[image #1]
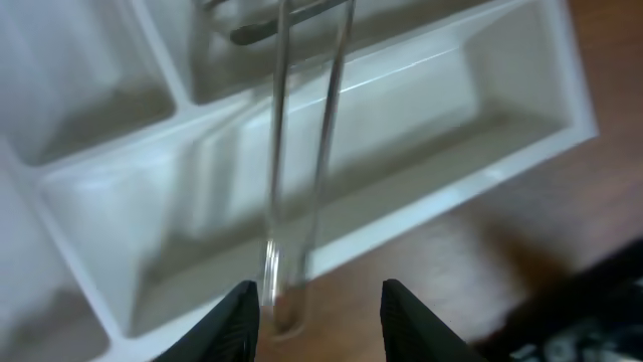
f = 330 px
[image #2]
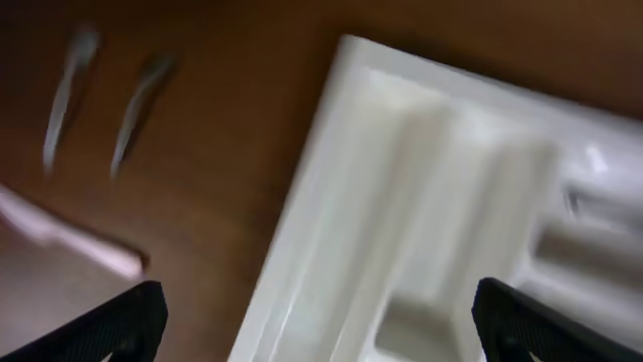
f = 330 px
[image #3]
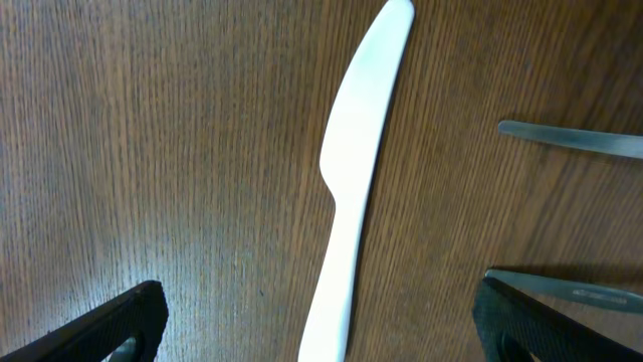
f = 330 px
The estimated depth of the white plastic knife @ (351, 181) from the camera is 5.3 inches.
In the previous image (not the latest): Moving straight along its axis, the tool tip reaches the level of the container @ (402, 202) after 7.1 inches.
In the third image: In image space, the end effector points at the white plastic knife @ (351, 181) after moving up.
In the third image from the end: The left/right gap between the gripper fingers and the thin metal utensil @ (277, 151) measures 1.2 inches left.
